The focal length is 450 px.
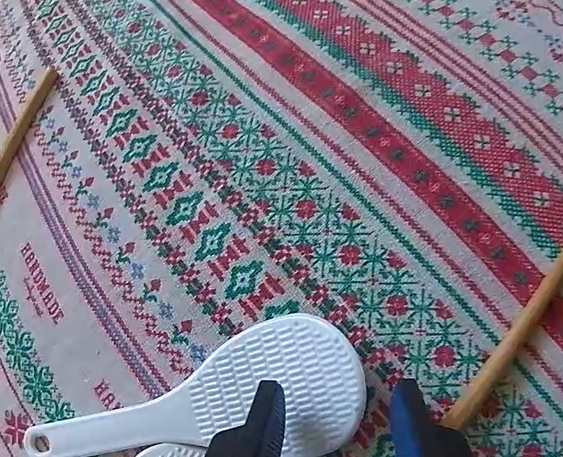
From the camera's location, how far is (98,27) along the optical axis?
20.9 cm

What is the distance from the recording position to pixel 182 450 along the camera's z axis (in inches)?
5.21

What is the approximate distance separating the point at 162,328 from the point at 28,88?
0.16 meters

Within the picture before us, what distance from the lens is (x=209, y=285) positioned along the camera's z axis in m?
0.15

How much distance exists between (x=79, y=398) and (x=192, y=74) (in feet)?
0.45

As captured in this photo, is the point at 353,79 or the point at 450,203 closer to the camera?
the point at 450,203

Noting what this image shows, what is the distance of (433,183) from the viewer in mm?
146

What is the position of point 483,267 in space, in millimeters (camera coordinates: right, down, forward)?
(65, 12, 133)

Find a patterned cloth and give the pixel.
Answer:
(338,76)

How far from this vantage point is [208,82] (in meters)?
0.18

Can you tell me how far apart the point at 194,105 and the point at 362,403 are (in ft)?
0.42

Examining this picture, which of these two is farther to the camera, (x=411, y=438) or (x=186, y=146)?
(x=186, y=146)

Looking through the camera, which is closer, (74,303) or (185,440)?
(185,440)

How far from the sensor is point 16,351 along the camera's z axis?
0.16m

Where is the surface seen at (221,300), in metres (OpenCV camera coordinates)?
(-0.020, 0.024, 0.148)

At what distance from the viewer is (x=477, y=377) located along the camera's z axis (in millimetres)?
121

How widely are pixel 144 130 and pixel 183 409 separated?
0.362ft

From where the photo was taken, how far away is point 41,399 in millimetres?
150
